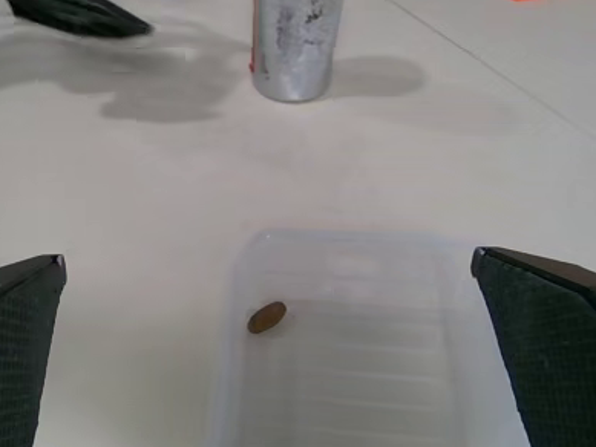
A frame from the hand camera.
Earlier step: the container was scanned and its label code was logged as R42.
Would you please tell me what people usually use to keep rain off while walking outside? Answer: An umbrella
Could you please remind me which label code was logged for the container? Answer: R42
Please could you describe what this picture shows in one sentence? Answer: A gripper's dark, textured fingers frame a translucent plastic container holding a small brown oval item on a pale surface, with a silvery cylinder and a blurry black object behind it.
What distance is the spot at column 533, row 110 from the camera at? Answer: Roughly 37.7 cm from the viewpoint.
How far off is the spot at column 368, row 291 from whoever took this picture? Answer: Estimated at 27.3 cm.
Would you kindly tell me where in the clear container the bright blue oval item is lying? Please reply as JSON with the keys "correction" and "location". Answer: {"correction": "The oval item is brown, not bright blue.", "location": "towards the upper left of the container"}
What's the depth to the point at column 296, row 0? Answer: Roughly 33.4 cm from the viewpoint.
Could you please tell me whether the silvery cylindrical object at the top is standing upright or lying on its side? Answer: Standing upright
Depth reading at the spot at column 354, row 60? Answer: The depth is 41.0 cm.
